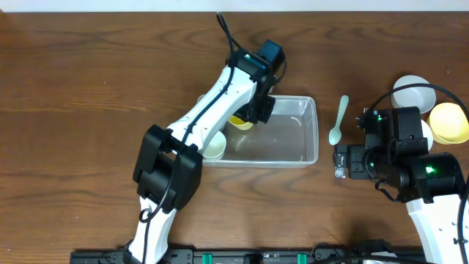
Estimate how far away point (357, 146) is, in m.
0.634
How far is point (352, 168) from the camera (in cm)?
63.4
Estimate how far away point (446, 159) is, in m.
0.462
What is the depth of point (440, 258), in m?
0.431
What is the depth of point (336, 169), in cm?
65.9
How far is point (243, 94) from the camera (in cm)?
56.6
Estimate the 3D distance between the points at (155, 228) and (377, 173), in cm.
39.9
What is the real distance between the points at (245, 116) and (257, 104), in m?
0.057
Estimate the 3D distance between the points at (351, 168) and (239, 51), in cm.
30.3
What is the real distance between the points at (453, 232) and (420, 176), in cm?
7.8
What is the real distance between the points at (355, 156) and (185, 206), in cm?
33.0
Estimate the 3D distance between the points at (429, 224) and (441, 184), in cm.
5.6
